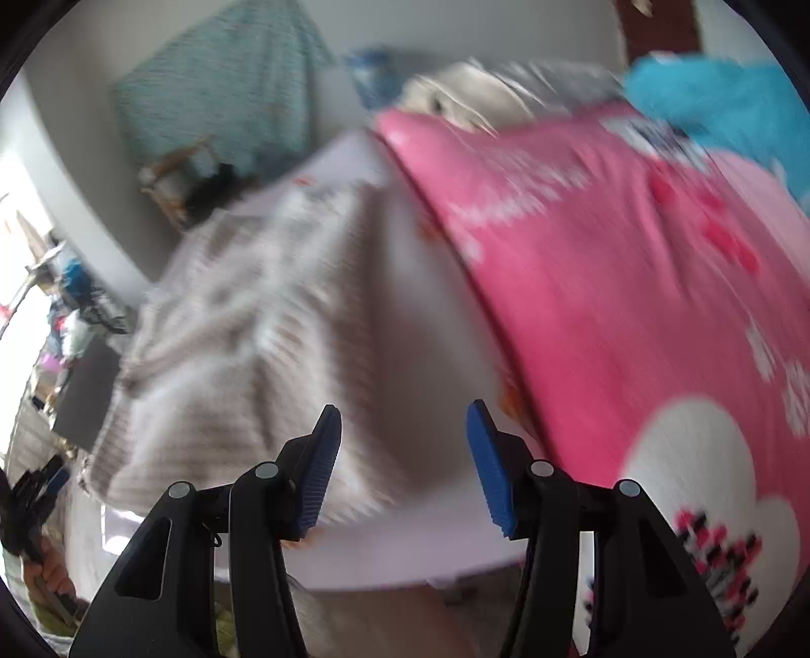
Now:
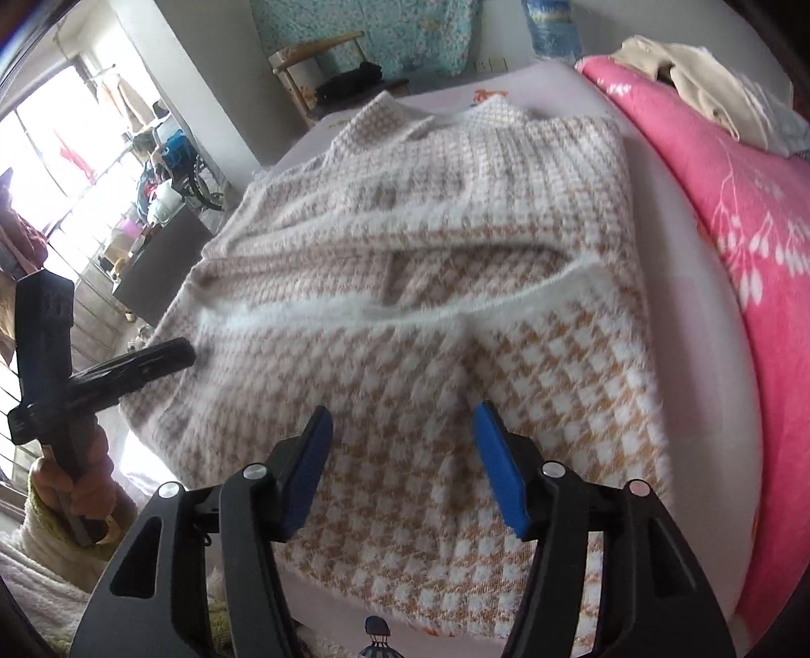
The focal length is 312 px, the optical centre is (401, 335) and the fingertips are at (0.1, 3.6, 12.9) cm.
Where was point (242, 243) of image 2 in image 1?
[147, 351]
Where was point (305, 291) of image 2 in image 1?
[188, 369]
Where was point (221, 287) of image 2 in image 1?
[142, 385]
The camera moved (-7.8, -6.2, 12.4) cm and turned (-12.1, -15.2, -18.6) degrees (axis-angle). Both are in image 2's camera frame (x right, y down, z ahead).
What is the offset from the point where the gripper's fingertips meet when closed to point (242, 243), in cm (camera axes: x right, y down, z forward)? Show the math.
In image 1: (147, 351)
Lens distortion: too large to triangulate
Estimated depth ≈ 28.1 cm
Right of the camera ≈ -16.4 cm
Down from the camera ≈ -9.5 cm
Offset = (right, down, depth) - fingertips = (-16.4, -9.5, 28.1) - (0.1, 3.6, 12.9) = (-16.5, -13.1, 15.2) cm
Is that point where the fingertips would close? no
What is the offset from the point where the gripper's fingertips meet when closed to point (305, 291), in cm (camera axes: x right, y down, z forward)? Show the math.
In image 1: (188, 369)
Lens distortion: too large to triangulate
Estimated depth ≈ 22.0 cm
Right of the camera ≈ -7.1 cm
Down from the camera ≈ -3.2 cm
Offset = (right, down, depth) - fingertips = (-7.1, -3.2, 22.0) - (0.1, 3.6, 12.9) = (-7.2, -6.8, 9.1) cm
Is that point where the fingertips would close? no
